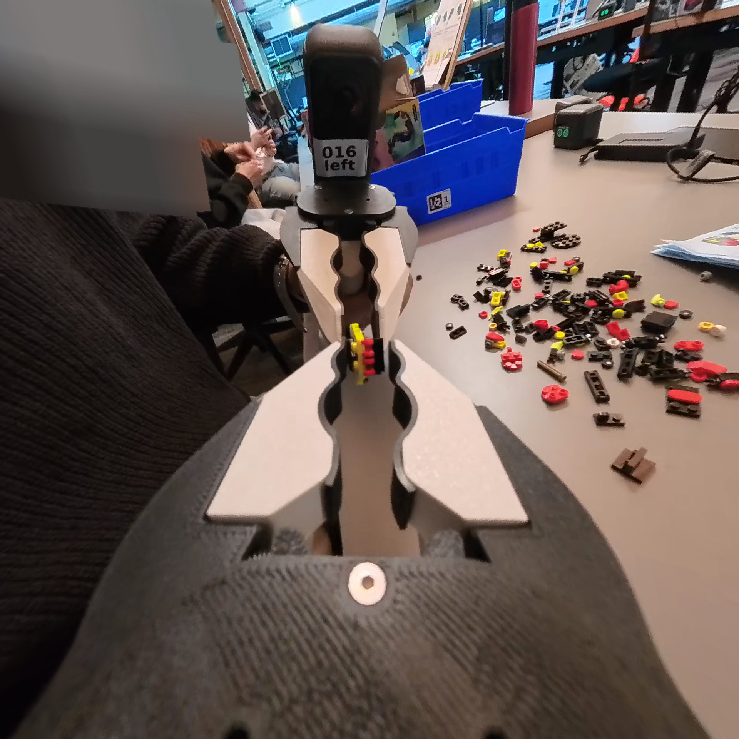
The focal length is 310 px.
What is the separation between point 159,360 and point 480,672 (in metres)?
0.264

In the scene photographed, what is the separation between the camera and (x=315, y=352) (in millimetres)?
364

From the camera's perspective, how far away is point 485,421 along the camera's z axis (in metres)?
0.088

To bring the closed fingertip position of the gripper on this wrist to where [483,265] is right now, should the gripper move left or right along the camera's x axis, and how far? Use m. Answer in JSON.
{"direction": "right", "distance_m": 0.142}

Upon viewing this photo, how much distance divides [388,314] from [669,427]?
0.638 ft

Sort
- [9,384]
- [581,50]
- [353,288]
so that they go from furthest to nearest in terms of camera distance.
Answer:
[581,50]
[353,288]
[9,384]

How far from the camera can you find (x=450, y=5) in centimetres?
101.2

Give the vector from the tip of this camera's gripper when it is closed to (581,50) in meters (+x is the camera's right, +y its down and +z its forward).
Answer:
(1.355, -2.029, 1.834)

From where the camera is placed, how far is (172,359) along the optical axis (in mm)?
247

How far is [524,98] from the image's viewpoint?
82.1cm

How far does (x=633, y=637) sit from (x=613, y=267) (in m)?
0.381

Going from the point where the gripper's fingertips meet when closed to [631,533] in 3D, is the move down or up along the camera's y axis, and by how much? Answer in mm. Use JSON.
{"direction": "down", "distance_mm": 101}

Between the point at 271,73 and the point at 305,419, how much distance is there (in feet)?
22.596

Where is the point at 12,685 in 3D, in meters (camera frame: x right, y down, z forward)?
(-0.154, 0.136, 0.134)

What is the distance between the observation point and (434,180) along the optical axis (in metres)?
0.491

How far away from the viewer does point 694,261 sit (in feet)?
0.976

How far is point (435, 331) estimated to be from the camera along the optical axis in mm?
328

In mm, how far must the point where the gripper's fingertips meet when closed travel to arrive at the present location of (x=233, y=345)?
1686

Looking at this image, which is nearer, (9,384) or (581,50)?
(9,384)

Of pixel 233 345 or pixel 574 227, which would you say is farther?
pixel 233 345

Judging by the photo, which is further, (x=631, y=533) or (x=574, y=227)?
(x=574, y=227)

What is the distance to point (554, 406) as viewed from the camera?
0.754 ft

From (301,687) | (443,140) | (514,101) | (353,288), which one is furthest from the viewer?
(514,101)

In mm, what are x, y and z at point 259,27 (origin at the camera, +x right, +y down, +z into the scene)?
(-1680, -5246, 4756)

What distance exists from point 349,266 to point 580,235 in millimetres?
329

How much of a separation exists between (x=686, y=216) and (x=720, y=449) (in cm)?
32.0

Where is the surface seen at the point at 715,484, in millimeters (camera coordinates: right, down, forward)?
(189, 63, 170)
